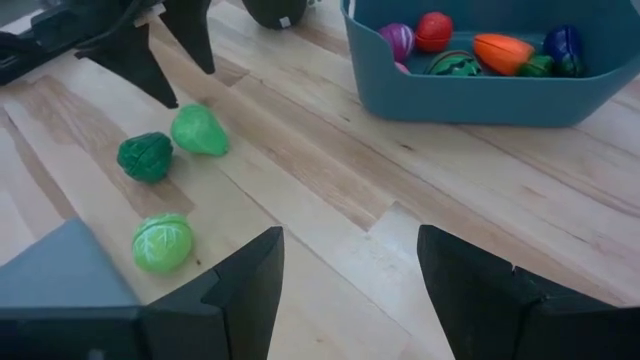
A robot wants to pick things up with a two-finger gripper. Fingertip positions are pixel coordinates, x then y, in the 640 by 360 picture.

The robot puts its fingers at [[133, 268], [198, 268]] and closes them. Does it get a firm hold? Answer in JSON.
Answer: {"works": true}

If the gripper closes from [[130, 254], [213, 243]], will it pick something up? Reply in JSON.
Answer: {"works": true}

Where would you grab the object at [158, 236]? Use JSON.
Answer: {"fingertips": [[141, 283], [201, 216]]}

